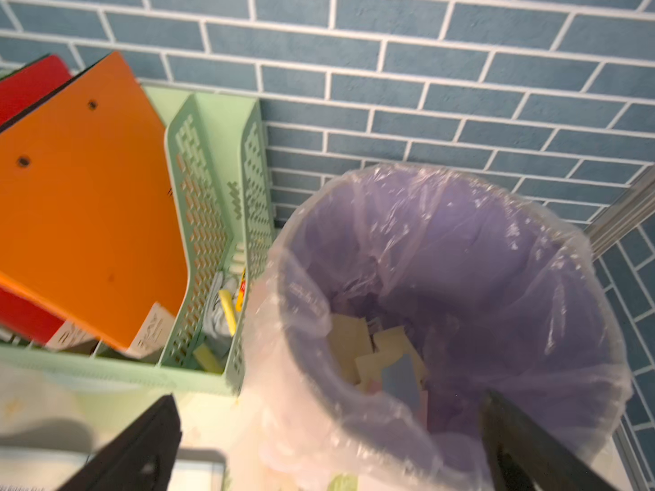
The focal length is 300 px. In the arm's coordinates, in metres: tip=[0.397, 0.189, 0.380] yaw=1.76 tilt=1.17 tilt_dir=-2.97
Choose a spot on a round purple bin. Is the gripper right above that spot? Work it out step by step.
Round purple bin: pixel (539, 287)
Where the gripper would land: (311, 446)
Error right in the image ≈ 0.192 m
Error up in the image ≈ 0.108 m
Image right, in the arm's axes = (cos(yaw), sin(yaw)) = (cos(1.76), sin(1.76)) = (-0.188, 0.982)
Image up, in the arm's axes = (-sin(yaw), cos(yaw)) = (-0.982, -0.188)
Move = error right * image right + error up * image up = 0.192 * (-0.188, 0.982) + 0.108 * (-0.982, -0.188) = (-0.142, 0.168) m
Goal = tip + move = (0.397, 0.189) + (-0.142, 0.168) = (0.255, 0.357) m
Distance to move = sqrt((-0.142)^2 + 0.168^2) = 0.220 m
Lined up (within 0.02 m)? 0.220 >= 0.02, so no
